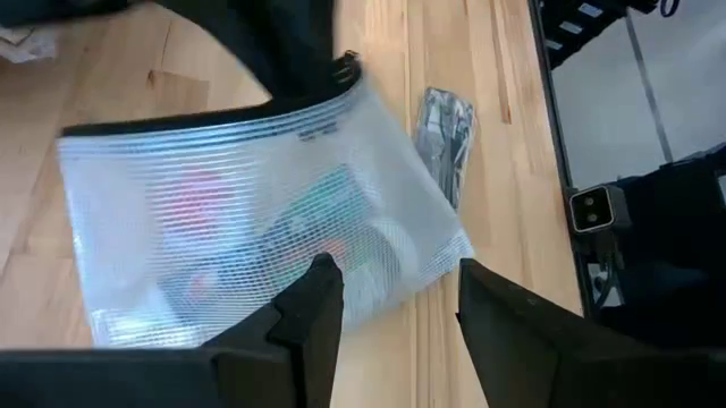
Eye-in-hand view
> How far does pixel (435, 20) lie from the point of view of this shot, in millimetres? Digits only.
434
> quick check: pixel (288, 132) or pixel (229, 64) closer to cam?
pixel (288, 132)
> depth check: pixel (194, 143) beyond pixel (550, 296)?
no
